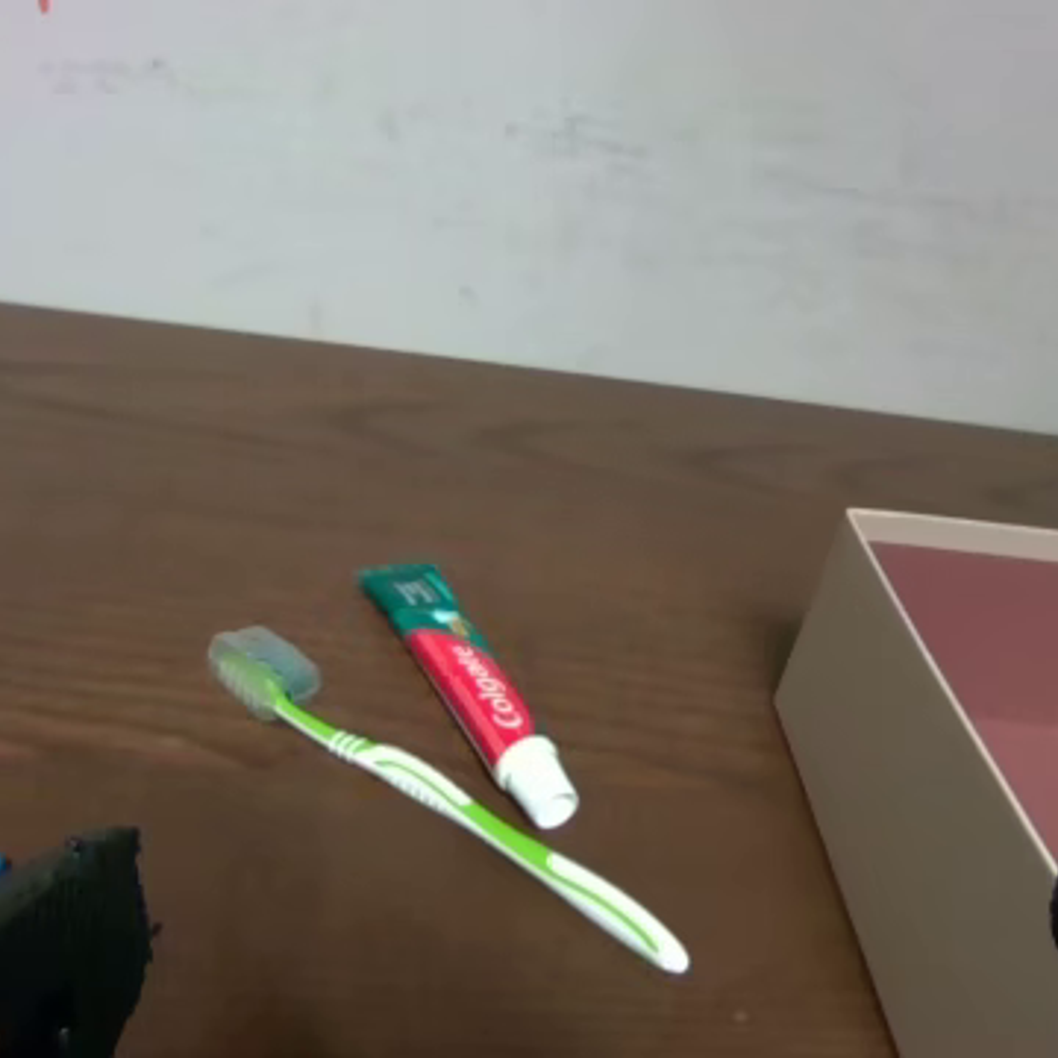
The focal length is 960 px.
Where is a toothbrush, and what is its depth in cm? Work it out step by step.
Position in the image: (265, 671)
Endpoints: (216, 638), (659, 968)
Apparent span = sqrt((659 - 216)^2 + (968 - 638)^2) = 552 px
Actual span: about 18.5 cm
Depth = focal length * actual span / apparent span = 960 * 18.5 / 552 = 32.2 cm
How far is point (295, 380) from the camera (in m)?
0.542
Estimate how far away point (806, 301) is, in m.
0.604
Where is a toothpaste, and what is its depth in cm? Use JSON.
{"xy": [409, 592], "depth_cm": 37.6}
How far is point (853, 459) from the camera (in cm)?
58.2
